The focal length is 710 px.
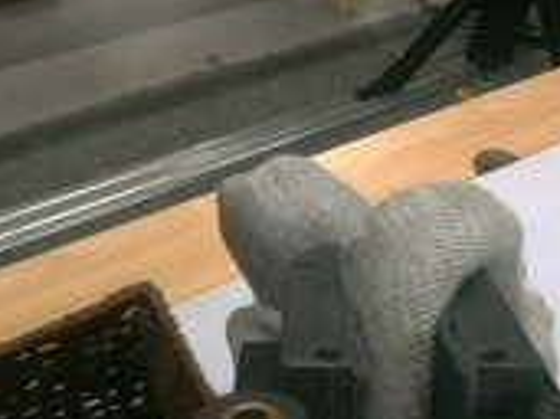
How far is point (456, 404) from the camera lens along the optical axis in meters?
0.078

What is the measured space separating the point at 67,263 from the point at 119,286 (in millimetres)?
43

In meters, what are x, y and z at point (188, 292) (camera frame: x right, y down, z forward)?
(-0.063, 0.059, 0.498)

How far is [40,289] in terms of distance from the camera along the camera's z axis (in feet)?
1.620

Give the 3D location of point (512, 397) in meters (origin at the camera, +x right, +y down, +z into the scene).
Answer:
(0.025, 0.020, 0.074)

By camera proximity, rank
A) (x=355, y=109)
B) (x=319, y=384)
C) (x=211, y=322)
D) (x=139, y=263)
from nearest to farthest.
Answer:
(x=319, y=384), (x=211, y=322), (x=139, y=263), (x=355, y=109)

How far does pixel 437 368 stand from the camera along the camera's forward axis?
0.086 m

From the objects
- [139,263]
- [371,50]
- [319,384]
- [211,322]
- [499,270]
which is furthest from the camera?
[371,50]

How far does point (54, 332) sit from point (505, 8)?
5.102 ft

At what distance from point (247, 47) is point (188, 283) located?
53.93 inches

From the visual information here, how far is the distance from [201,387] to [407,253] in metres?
0.217

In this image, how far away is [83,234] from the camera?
135.4 cm

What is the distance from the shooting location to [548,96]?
68.6 centimetres

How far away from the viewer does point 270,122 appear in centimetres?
160.1

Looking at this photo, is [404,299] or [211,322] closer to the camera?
[404,299]

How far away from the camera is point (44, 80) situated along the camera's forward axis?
1.661m

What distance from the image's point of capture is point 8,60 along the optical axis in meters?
1.702

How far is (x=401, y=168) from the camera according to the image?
60.2 cm

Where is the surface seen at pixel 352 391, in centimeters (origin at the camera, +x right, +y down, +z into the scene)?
(0.8, 2.0, 7.7)

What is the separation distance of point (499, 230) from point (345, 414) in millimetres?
36

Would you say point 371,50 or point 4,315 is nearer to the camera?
point 4,315

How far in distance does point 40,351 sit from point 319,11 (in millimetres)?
1730

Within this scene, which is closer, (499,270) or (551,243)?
(499,270)
